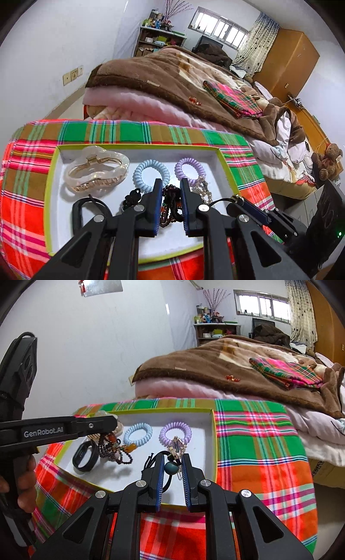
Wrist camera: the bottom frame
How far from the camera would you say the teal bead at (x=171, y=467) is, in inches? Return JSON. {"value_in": 4.4}
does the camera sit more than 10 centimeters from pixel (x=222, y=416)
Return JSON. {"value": true}
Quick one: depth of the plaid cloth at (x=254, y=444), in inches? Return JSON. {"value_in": 6.9}
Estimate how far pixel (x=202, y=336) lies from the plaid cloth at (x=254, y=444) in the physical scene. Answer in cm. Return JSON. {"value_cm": 231.7}
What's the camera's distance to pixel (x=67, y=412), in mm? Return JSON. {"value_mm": 747}
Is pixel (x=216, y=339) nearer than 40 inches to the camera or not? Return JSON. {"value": false}
